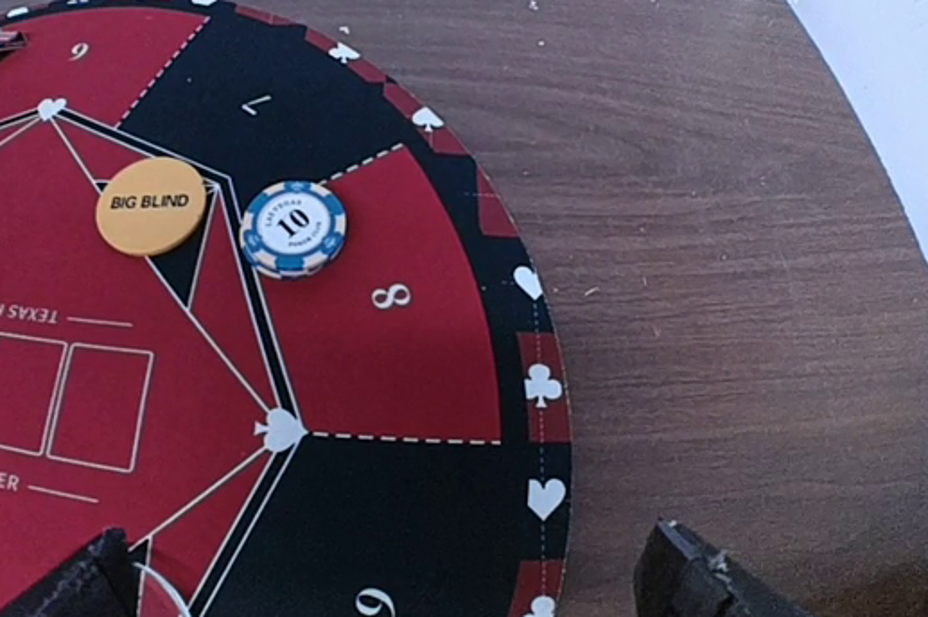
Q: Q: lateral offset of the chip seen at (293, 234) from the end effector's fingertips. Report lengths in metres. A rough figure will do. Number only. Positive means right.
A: -0.04
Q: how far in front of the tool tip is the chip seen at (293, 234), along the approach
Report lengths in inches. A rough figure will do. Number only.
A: 6
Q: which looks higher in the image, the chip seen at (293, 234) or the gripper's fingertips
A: the chip seen at (293, 234)
